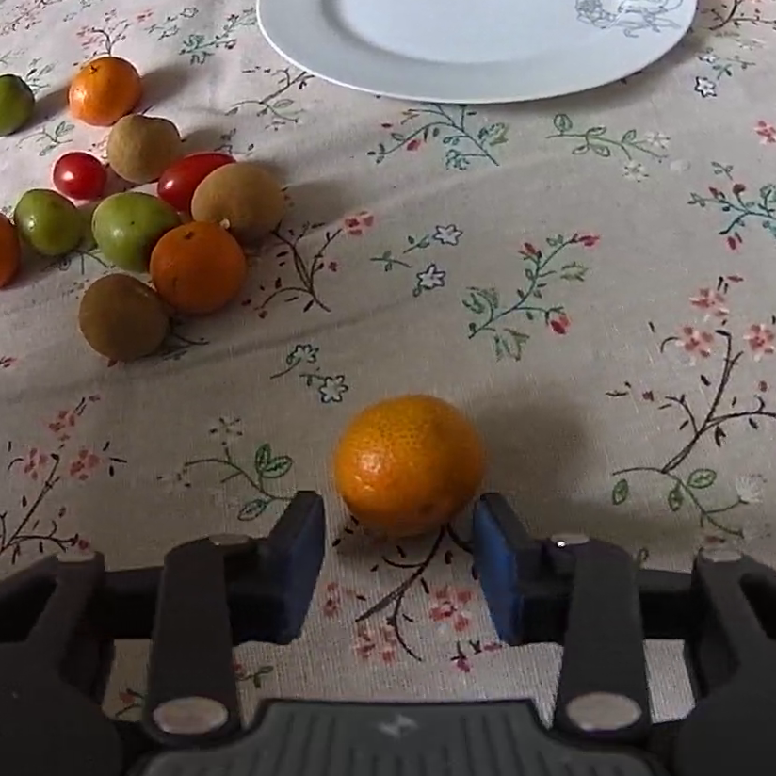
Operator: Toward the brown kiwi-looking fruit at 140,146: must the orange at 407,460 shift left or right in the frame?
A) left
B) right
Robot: A
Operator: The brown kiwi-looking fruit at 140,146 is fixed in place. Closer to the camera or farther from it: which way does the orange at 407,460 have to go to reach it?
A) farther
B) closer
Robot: A
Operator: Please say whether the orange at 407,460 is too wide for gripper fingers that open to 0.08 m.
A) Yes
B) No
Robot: B
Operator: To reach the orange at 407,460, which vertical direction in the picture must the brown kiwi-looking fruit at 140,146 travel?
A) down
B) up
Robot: A
